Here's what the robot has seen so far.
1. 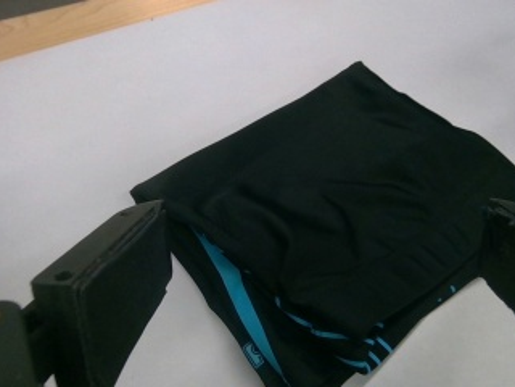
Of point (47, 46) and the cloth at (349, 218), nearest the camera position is the cloth at (349, 218).
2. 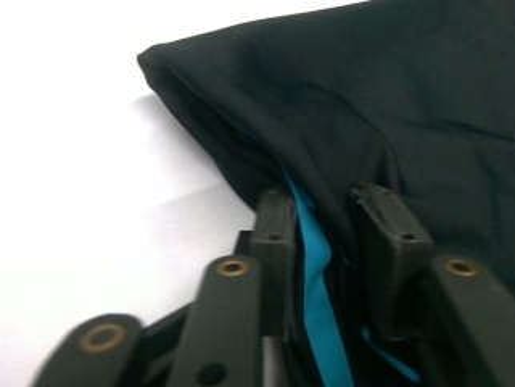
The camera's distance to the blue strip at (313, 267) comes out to 8 centimeters.
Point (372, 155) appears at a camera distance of 12 centimeters.
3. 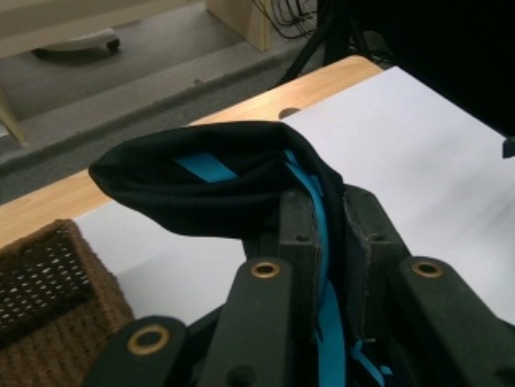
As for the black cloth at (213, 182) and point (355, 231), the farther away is the black cloth at (213, 182).
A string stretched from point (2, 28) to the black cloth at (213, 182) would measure 142 centimeters.
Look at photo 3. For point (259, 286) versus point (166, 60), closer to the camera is point (259, 286).
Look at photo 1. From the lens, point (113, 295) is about 7 centimeters away.
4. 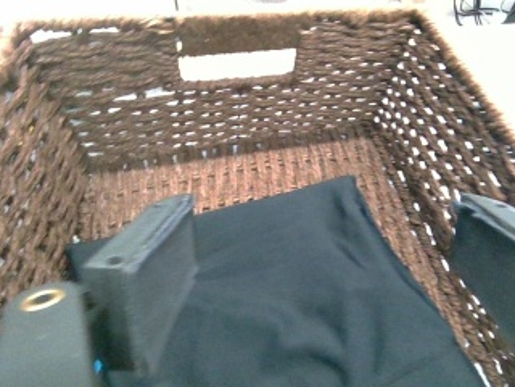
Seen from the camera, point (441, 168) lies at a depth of 23 centimeters.
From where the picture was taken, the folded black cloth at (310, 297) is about 22 centimeters away.
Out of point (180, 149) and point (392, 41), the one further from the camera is point (180, 149).
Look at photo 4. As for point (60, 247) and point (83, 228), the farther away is point (83, 228).
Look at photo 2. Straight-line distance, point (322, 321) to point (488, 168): 8 centimeters.
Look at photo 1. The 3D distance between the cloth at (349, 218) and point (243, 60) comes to 18 centimeters.
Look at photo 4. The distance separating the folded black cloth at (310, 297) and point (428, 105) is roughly 16 centimeters.
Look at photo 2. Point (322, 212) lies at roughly 9 centimeters from the camera.
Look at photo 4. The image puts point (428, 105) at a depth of 24 centimeters.
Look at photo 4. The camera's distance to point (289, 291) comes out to 23 centimeters.
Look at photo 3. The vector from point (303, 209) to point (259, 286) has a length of 3 centimeters.
